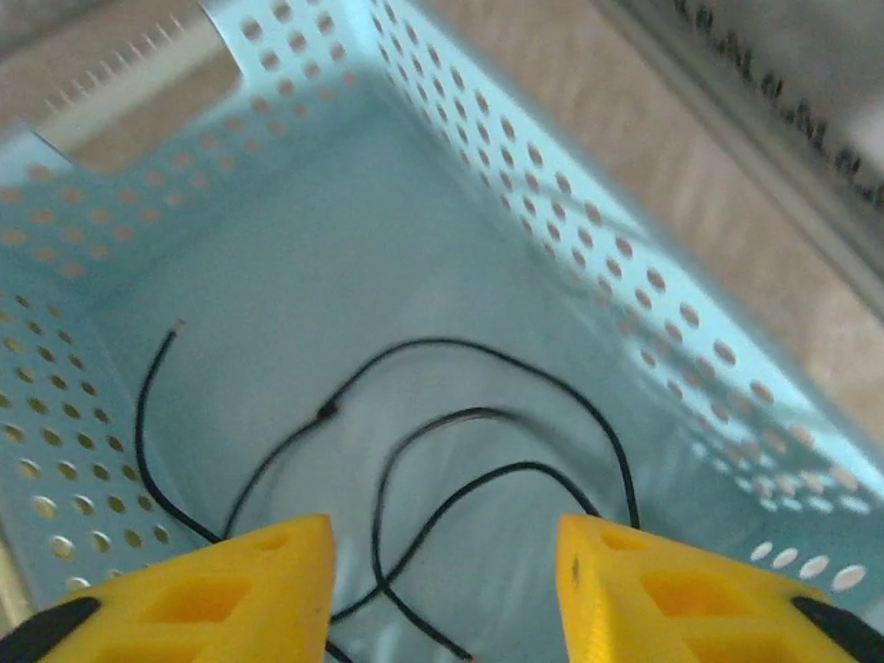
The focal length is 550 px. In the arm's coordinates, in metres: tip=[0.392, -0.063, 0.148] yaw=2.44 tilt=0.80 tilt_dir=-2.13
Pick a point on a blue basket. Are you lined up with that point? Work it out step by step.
Blue basket: at (554, 180)
Going straight down, the gripper lands at: (492, 533)
Offset right in the image ≈ 0.030 m
Offset up in the image ≈ 0.115 m
Image right, in the arm's axes = (cos(yaw), sin(yaw)) = (cos(2.44), sin(2.44)) = (-0.764, 0.645)
Image up, in the arm's axes = (-sin(yaw), cos(yaw)) = (-0.645, -0.764)
Move = offset right × image right + offset up × image up = 0.030 × (-0.764, 0.645) + 0.115 × (-0.645, -0.764) = (-0.097, -0.069) m
Target = tip + move = (0.392, -0.063) + (-0.097, -0.069) = (0.295, -0.132) m
Length of the move = √((-0.097)² + (-0.069)²) = 0.119 m
Lined up (within 0.02 m)? 0.119 ≥ 0.02, so no
